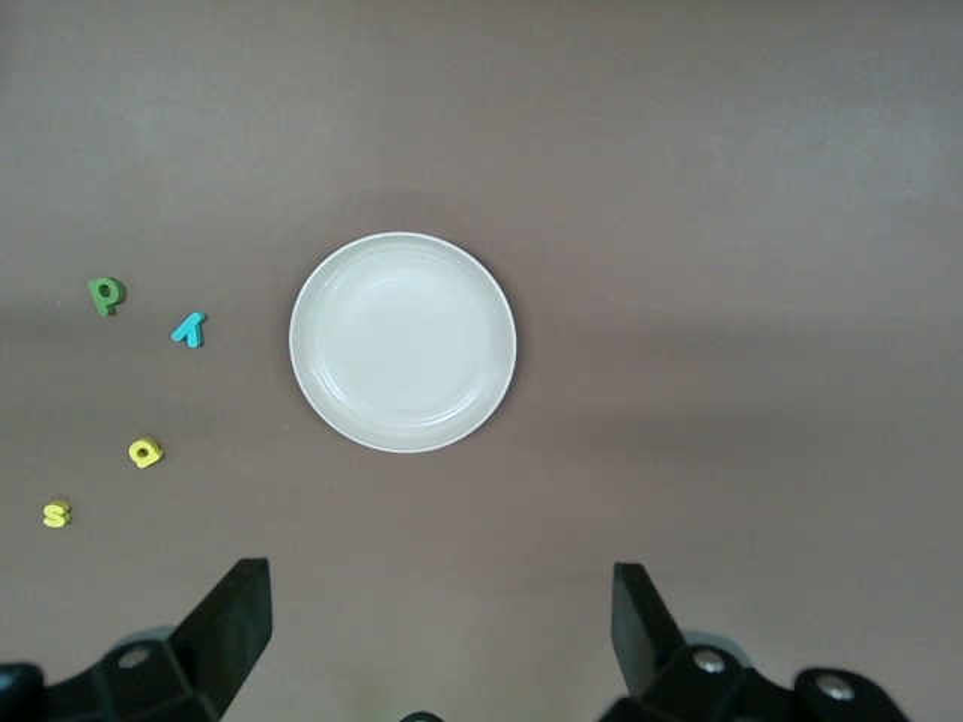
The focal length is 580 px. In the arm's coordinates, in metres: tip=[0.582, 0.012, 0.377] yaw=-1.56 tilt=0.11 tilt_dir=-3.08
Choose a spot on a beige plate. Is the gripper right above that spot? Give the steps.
Beige plate: at (405, 342)
Spot straight below the gripper: (466, 336)
Gap right in the picture ≈ -0.056 m
Gap up in the picture ≈ -0.004 m
Picture right, in the arm's axes = (cos(yaw), sin(yaw)) = (cos(-1.56), sin(-1.56)) = (0.011, -1.000)
Picture up, in the arm's axes = (-sin(yaw), cos(yaw)) = (1.000, 0.011)
Move = gap right · picture right + gap up · picture up = -0.056 · (0.011, -1.000) + (-0.004) · (1.000, 0.011) = (-0.005, 0.056) m
New position = tip + move = (0.582, 0.012) + (-0.005, 0.056) = (0.577, 0.068) m
Distance to move = √((-0.005)² + 0.056²) = 0.056 m
Lined up (within 0.02 m)? 0.056 ≥ 0.02, so no
